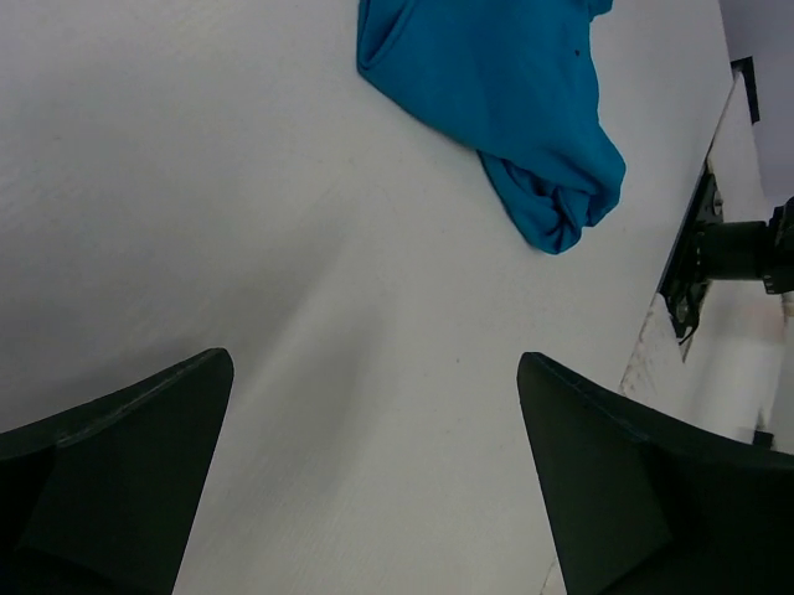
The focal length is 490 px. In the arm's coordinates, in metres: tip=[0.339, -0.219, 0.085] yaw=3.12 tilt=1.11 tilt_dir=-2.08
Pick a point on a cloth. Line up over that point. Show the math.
Cloth: pixel (498, 73)
Going straight down, the gripper lands at: (279, 351)
Gap right in the picture ≈ 0.100 m
Gap up in the picture ≈ 0.134 m
Picture right, in the arm's axes = (cos(yaw), sin(yaw)) = (cos(3.12), sin(3.12)) = (-1.000, 0.022)
Picture up, in the arm's axes = (-sin(yaw), cos(yaw)) = (-0.022, -1.000)
Move = gap right * picture right + gap up * picture up = 0.100 * (-1.000, 0.022) + 0.134 * (-0.022, -1.000) = (-0.103, -0.132) m
New position = tip + move = (0.339, -0.219) + (-0.103, -0.132) = (0.236, -0.351) m
Length of the move = sqrt((-0.103)^2 + (-0.132)^2) = 0.167 m
Lined up already (within 0.02 m)? 0.167 >= 0.02, so no
